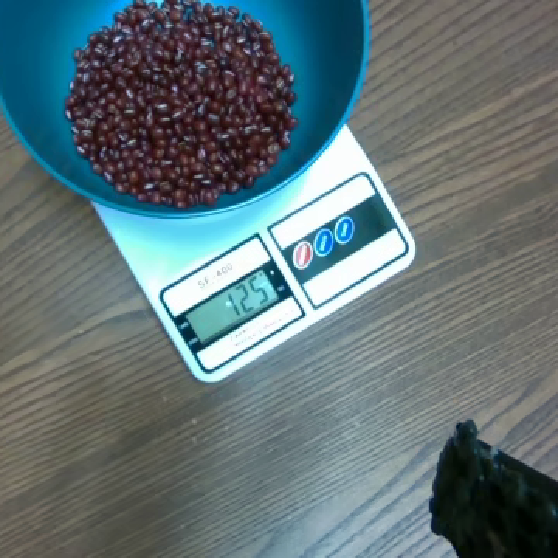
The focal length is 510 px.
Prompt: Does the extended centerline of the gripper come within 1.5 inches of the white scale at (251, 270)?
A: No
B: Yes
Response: A

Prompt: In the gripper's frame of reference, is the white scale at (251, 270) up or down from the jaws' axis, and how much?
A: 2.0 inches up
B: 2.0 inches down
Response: B

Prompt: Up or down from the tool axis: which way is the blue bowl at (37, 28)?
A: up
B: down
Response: A

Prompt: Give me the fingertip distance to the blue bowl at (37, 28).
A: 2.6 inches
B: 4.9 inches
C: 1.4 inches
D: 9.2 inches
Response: D

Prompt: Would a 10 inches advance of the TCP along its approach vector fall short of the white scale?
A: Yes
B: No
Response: B

